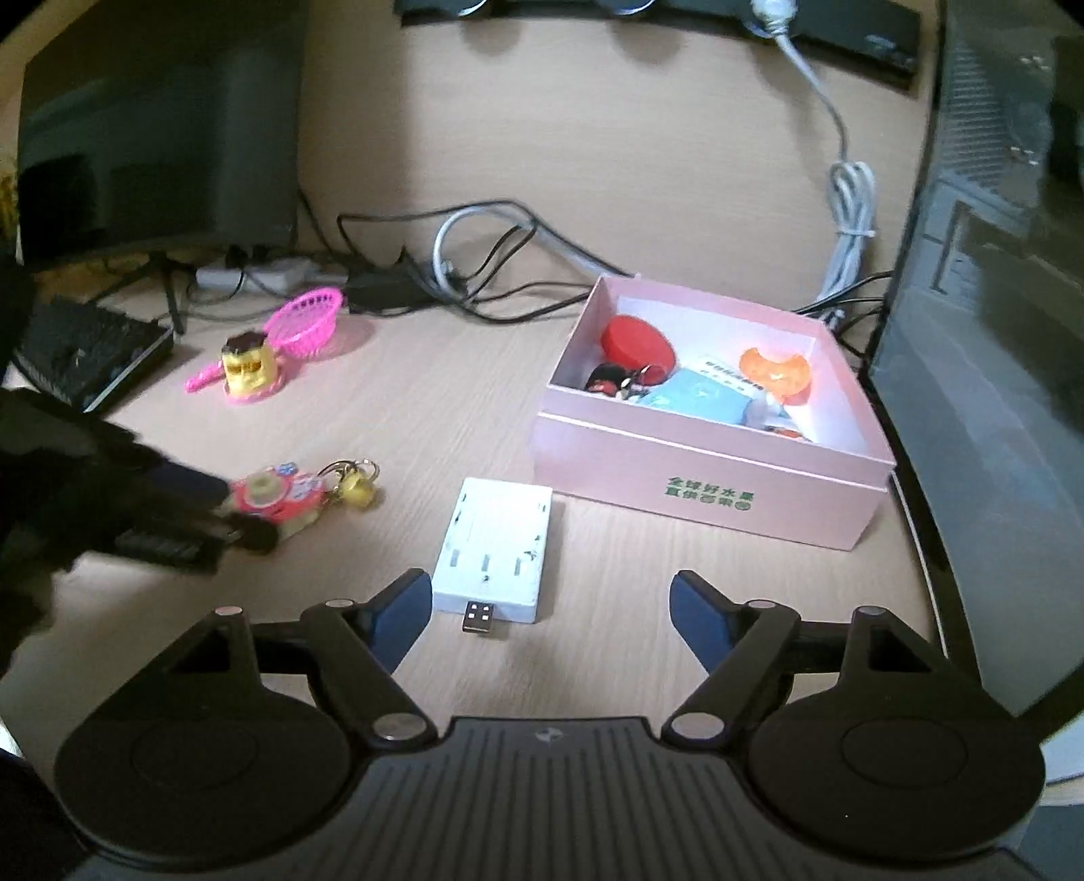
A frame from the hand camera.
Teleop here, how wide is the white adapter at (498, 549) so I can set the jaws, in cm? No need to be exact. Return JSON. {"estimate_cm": 5}
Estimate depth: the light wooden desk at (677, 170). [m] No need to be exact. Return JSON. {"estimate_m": 0.40}
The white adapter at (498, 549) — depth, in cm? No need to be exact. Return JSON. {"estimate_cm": 24}
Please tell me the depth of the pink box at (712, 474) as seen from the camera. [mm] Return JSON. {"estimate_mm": 255}
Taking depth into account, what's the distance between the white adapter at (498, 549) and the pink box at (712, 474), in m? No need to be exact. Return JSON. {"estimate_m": 0.12}
